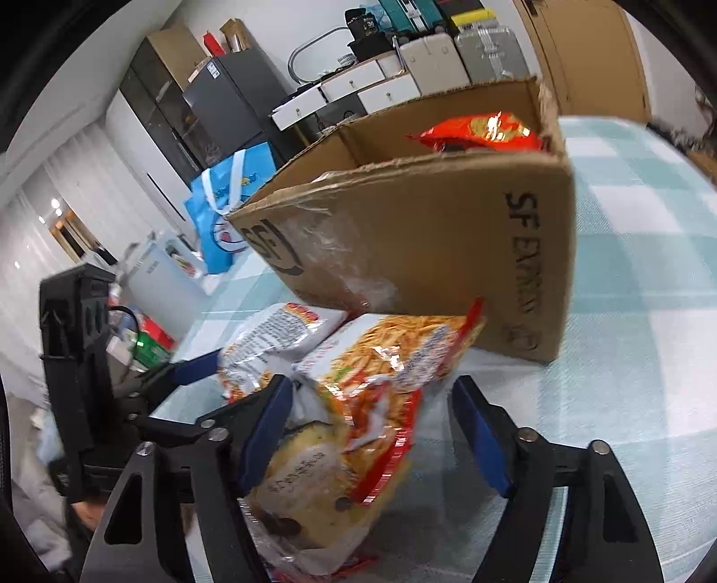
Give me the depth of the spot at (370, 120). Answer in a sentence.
By my estimate, the spot at (370, 120) is 232 mm from the camera.

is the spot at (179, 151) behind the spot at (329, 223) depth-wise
Yes.

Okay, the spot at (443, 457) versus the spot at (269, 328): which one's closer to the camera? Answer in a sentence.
Of the spot at (443, 457) and the spot at (269, 328), the shallower in depth is the spot at (443, 457).

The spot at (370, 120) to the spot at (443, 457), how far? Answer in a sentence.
The segment joining the spot at (370, 120) and the spot at (443, 457) has a length of 292 mm.

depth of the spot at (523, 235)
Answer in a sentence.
The spot at (523, 235) sits 73 mm from the camera.

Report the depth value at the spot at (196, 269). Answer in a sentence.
The spot at (196, 269) has a depth from the camera of 696 mm.

